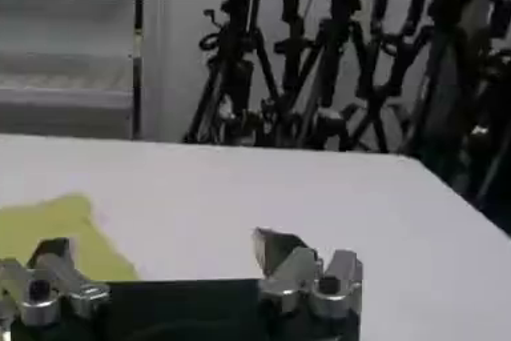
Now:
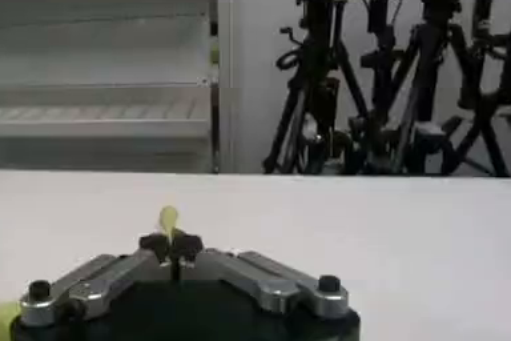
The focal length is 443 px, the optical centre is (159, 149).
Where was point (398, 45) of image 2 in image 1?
[307, 36]
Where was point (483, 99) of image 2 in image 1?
[375, 90]
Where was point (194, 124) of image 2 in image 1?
[118, 97]
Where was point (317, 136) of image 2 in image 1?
[232, 115]
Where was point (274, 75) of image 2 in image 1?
[197, 55]
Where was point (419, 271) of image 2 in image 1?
[298, 226]
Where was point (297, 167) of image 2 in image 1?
[213, 143]
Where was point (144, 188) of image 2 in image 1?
[64, 153]
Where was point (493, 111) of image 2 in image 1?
[382, 101]
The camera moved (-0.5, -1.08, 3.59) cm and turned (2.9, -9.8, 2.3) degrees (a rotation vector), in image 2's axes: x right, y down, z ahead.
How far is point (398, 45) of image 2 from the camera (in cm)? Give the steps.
Same point in image 1: (307, 36)
Lens distortion: small
Corrected for the turn = (307, 36) rotated by (-2.9, 9.8, -2.3) degrees = (390, 44)
Parallax in x = 390 - 398 = -8 px, too small to triangulate
Depth by eye ~ 130.5 cm
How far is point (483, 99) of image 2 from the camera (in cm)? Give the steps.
Same point in image 1: (375, 90)
Lens distortion: small
Corrected for the turn = (375, 90) rotated by (-2.9, 9.8, -2.3) degrees = (474, 97)
Parallax in x = 474 - 483 = -9 px, too small to triangulate
Depth by eye ~ 111.5 cm
